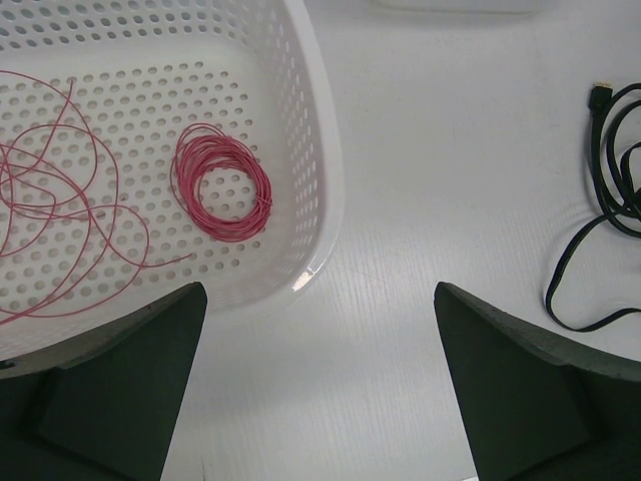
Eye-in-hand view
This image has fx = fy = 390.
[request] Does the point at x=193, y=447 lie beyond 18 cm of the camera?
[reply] yes
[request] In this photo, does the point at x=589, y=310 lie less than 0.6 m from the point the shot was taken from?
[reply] yes
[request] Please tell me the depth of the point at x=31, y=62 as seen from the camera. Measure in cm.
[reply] 28.9 cm
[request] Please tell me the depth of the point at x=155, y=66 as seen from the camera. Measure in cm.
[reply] 30.3 cm
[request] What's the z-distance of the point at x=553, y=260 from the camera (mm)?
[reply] 332 mm
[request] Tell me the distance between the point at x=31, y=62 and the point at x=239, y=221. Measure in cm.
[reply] 19.6 cm
